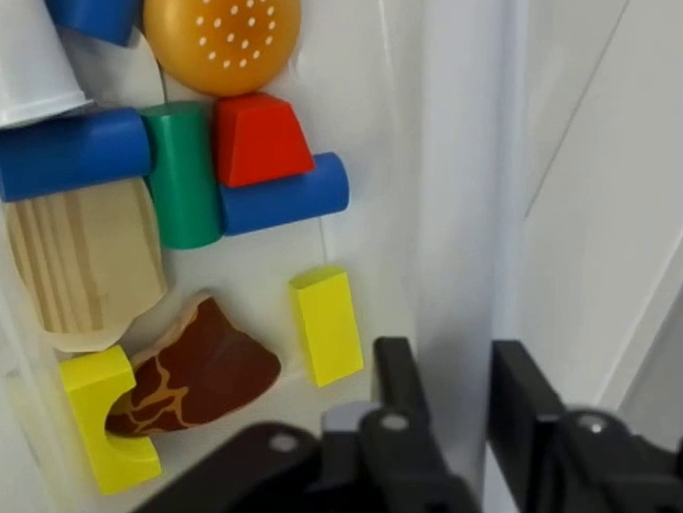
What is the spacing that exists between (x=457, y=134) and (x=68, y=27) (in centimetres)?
22.4

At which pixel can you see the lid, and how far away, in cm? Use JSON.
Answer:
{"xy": [26, 56], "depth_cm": 27.9}

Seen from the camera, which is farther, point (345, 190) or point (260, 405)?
point (260, 405)

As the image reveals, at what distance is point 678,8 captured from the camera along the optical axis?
1.440ft

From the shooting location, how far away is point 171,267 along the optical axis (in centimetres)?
37.2

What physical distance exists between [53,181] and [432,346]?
0.20 meters

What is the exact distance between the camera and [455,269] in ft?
0.52

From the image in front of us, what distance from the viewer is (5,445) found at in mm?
362

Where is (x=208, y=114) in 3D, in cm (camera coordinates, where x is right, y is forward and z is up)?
(-6.0, 35.1, 6.4)

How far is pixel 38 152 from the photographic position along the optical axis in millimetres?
299

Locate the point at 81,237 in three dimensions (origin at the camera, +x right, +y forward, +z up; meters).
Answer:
(-0.114, 0.335, 0.008)

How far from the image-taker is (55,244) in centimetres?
33.1

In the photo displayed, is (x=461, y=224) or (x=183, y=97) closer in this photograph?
(x=461, y=224)

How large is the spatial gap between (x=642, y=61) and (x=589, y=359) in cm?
17.0

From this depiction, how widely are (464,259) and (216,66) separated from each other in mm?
214

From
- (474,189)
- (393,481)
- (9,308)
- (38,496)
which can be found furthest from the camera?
(38,496)

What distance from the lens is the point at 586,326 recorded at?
16.59 inches

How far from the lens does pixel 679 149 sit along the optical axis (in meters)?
0.41
